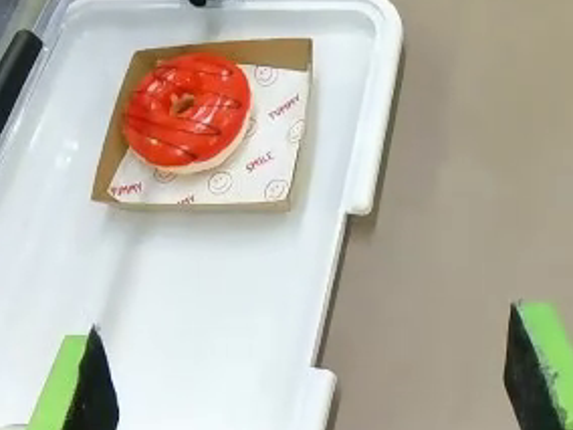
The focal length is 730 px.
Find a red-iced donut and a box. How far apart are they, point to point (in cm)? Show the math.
Red-iced donut: pixel (190, 110), depth ≈ 49.8 cm
Box: pixel (279, 126), depth ≈ 50.3 cm
Offset in the image plane ≈ 6.2 cm
Depth offset = 50.3 - 49.8 = 0.5 cm
Total distance = sqrt(offset in the image plane^2 + depth offset^2) = sqrt(6.2^2 + 0.5^2) = 6.2 cm
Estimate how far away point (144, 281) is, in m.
0.469
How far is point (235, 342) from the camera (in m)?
0.430
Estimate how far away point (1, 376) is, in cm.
45.4
